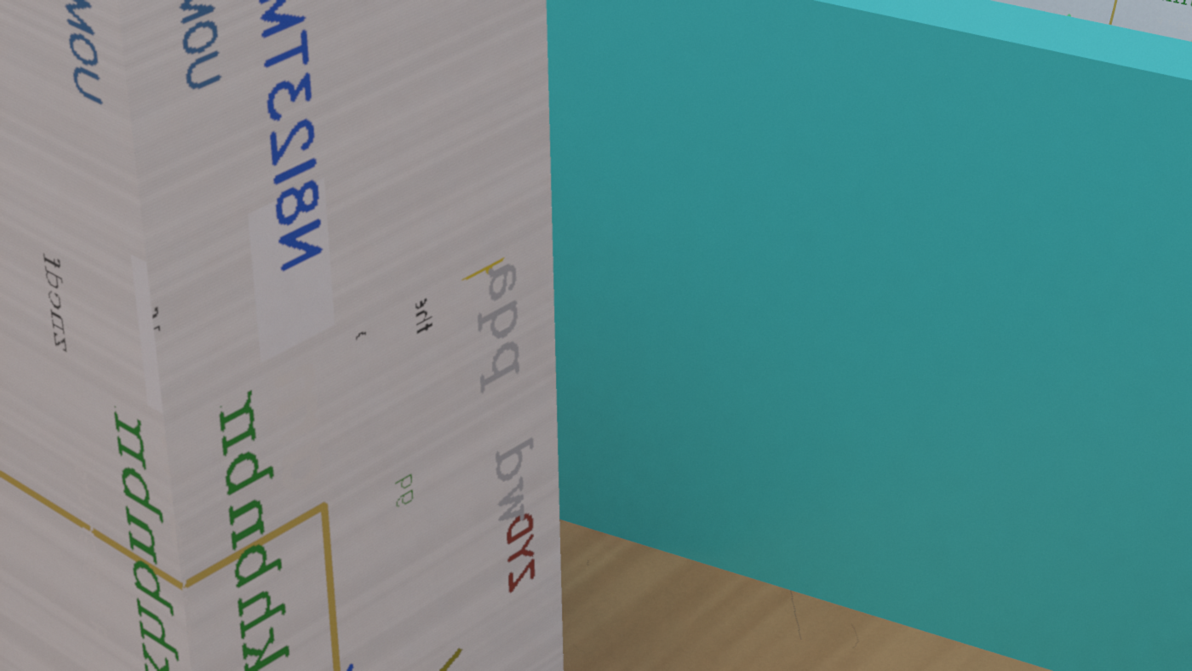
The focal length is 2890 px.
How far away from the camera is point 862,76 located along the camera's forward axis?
0.475 metres

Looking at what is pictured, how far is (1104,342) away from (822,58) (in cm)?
6.6

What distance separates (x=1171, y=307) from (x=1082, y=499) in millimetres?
43

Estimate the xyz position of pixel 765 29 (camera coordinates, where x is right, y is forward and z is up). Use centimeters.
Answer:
(2.8, 48.0, 5.1)

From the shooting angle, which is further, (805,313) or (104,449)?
(805,313)

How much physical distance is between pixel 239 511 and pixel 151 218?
0.123 feet

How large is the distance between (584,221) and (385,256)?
0.224 m

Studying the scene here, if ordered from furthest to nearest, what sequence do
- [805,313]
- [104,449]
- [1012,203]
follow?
[805,313], [1012,203], [104,449]

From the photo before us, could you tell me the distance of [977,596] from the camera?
515 mm

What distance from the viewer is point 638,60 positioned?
49.6 centimetres

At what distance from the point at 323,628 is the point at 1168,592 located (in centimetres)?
22.4

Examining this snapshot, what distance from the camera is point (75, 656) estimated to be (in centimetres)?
31.3

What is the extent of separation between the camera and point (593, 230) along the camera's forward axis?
0.519m

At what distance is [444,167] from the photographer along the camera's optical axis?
29.8cm

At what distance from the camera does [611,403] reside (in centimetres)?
53.6

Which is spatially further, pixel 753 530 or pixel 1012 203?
pixel 753 530

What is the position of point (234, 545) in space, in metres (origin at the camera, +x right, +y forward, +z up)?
(-0.037, 0.294, -0.021)

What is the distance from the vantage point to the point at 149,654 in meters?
0.301

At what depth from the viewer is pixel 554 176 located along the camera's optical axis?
517 mm

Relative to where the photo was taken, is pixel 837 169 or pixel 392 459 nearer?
pixel 392 459

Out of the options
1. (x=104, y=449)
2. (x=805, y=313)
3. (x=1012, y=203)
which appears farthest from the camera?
(x=805, y=313)

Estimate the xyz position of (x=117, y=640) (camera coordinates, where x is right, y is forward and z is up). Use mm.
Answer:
(-51, 305, -32)

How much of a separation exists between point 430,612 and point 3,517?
48 mm
